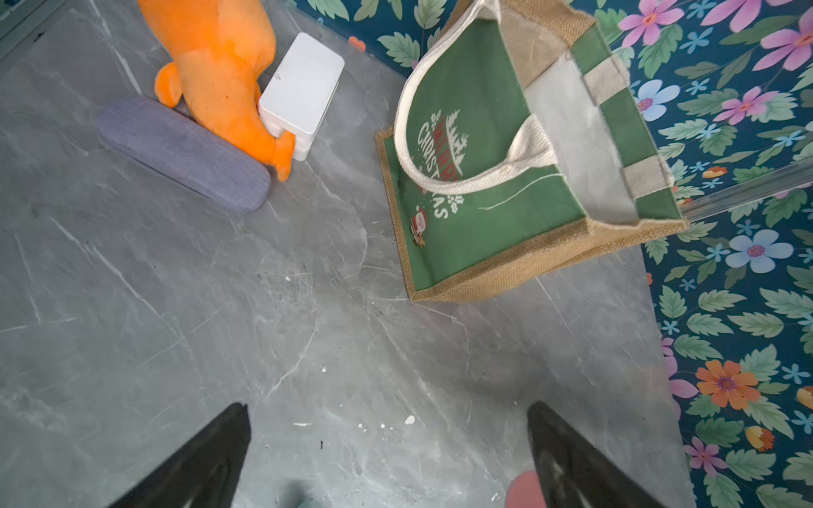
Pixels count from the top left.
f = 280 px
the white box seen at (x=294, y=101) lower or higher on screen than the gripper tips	Higher
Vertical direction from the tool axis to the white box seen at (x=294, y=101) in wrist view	Up
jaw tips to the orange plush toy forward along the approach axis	29 centimetres
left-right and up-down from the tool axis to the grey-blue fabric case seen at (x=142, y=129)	Left 24 centimetres, up 7 centimetres
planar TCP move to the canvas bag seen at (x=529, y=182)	Right 11 centimetres, up 4 centimetres
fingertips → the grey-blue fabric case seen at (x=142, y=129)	34 centimetres
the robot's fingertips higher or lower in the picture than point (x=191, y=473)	Higher
